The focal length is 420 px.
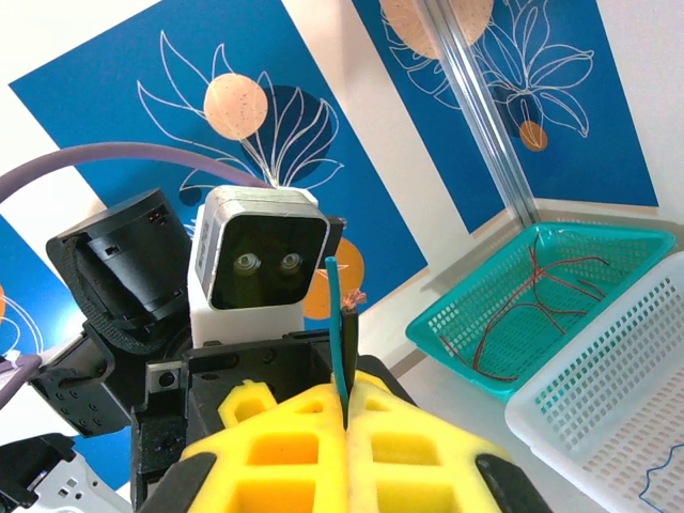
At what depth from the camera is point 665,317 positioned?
1.732 feet

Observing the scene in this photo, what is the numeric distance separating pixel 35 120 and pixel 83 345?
526 mm

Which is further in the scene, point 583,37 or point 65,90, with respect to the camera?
point 65,90

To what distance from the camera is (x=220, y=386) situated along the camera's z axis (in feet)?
0.486

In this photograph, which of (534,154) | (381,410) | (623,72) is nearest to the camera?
(381,410)

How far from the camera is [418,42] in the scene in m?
0.749

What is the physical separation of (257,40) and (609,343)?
2.198ft

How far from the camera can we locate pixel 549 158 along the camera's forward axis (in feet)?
2.425

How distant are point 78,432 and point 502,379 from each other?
0.584 meters

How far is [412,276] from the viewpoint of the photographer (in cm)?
83.5

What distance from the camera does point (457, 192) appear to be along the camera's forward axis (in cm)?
83.1

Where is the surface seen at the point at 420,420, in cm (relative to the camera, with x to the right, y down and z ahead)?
(1.4, 2.9, 7.4)

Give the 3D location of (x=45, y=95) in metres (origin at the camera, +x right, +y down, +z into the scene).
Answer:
(-0.425, -0.233, 0.601)

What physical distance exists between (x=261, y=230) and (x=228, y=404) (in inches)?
2.34

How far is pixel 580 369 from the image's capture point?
1.640 feet

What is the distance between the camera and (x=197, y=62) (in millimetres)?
653

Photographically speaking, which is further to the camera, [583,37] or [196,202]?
[196,202]
